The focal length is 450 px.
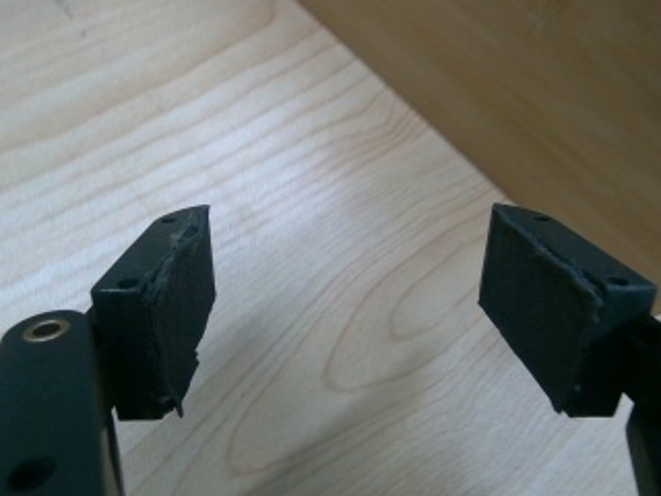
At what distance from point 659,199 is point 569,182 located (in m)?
0.021

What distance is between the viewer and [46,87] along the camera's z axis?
144 mm

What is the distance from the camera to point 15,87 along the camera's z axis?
0.467 feet

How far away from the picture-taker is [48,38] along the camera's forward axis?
15.3cm

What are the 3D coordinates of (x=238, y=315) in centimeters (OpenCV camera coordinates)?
(-2.4, 1.8, 11.7)

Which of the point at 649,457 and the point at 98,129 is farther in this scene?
the point at 98,129

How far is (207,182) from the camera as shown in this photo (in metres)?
0.134

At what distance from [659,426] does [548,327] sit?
2.1 centimetres

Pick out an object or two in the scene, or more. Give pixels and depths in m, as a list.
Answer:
- box wall (550, 102): 0.112 m

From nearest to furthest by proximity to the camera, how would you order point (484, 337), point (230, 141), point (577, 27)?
point (577, 27) → point (484, 337) → point (230, 141)

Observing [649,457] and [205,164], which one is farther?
[205,164]

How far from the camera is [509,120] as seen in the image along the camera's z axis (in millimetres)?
125

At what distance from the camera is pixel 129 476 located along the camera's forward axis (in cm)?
9.8

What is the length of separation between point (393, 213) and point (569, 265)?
0.064 metres

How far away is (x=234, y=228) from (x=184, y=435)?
5.6 cm

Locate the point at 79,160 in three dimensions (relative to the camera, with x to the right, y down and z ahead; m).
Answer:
(-0.076, -0.027, 0.133)

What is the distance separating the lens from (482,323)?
0.403ft

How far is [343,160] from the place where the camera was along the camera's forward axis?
0.467 feet
